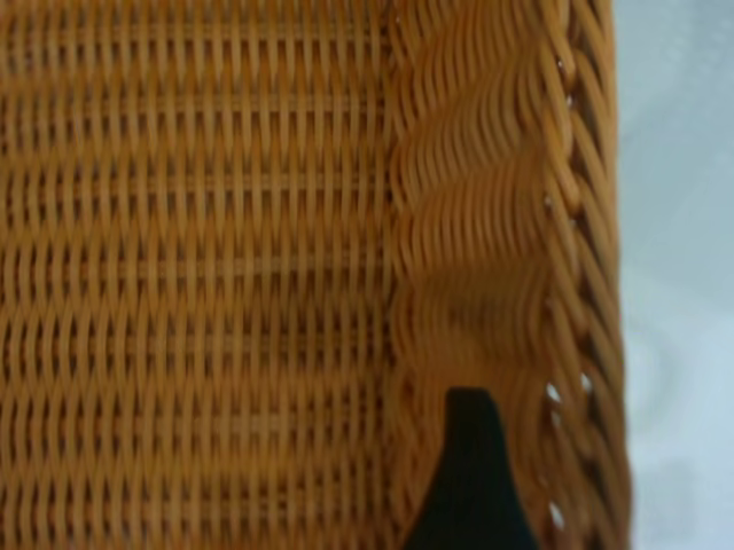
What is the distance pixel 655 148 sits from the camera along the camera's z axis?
0.269m

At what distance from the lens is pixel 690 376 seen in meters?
0.274

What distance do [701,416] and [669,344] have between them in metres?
0.031

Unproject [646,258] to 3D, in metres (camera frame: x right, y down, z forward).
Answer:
(0.104, -0.010, 0.272)

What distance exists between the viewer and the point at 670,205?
10.61 inches

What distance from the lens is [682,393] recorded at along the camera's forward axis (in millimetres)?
274

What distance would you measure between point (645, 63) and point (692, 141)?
0.113 ft

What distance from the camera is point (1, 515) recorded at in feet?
0.767

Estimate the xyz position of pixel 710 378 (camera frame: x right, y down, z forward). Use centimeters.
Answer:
(13.0, 3.7, 27.5)

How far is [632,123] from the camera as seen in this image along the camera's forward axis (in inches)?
10.56

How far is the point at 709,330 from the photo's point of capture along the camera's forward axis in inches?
10.77

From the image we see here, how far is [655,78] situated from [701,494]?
161 millimetres

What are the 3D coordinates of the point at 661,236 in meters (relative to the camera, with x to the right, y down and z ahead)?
(0.109, -0.018, 0.270)

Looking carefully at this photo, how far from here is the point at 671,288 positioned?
0.272 meters

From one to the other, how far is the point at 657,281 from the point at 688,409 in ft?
0.168

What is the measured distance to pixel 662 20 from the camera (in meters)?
0.268
